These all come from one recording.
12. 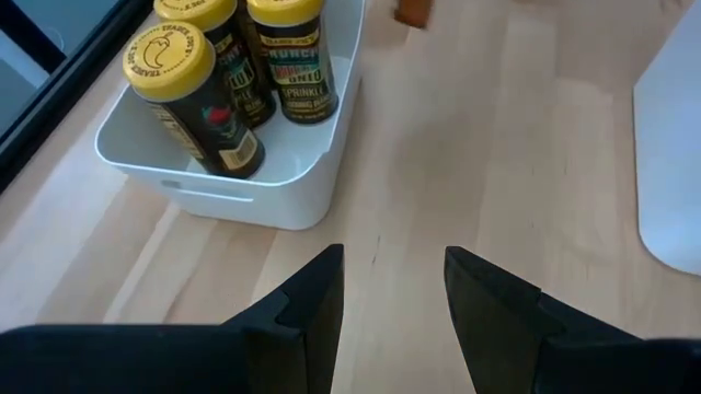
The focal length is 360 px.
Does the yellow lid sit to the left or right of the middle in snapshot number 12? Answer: Left
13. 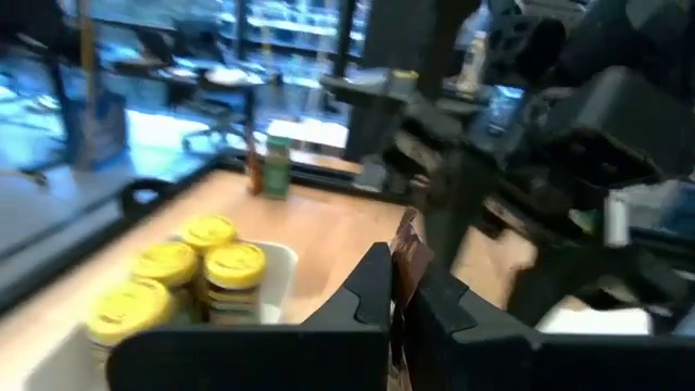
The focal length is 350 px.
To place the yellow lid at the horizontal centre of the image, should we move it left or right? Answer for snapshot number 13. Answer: Right
